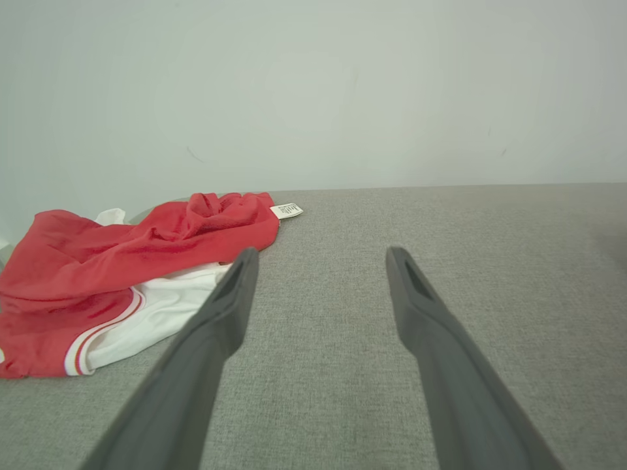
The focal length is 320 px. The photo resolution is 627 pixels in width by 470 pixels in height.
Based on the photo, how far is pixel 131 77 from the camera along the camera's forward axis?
1.877 ft

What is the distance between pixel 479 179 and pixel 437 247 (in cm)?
37.8

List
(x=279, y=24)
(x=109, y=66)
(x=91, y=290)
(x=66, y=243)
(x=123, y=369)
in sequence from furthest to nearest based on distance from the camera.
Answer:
1. (x=109, y=66)
2. (x=279, y=24)
3. (x=66, y=243)
4. (x=91, y=290)
5. (x=123, y=369)

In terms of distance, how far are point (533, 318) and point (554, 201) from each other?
21.9cm

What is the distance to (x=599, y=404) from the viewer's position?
0.545 feet

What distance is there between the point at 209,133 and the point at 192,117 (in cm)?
4.0

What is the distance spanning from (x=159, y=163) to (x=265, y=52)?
299 millimetres

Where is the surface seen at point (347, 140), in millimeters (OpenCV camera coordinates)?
(63, -172, 585)

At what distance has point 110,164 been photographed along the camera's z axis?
2.154 ft

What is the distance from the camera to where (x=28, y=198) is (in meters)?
0.720

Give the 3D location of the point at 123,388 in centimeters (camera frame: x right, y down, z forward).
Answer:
(-12.8, 10.4, 20.7)

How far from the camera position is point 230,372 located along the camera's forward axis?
208 millimetres

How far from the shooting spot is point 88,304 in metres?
0.256

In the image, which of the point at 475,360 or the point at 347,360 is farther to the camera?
the point at 347,360

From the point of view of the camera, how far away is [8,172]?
69.2 centimetres

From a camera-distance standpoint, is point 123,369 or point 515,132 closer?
point 123,369

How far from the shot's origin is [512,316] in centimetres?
21.9

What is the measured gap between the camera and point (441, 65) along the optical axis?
51.5cm

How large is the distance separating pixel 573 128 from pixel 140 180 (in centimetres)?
82.3

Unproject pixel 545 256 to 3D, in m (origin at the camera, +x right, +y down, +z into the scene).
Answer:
(0.204, 0.019, 0.271)

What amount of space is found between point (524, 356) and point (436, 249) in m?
0.119

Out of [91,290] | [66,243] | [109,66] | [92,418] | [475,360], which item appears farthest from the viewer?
[109,66]

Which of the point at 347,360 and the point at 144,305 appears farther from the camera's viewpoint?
the point at 144,305
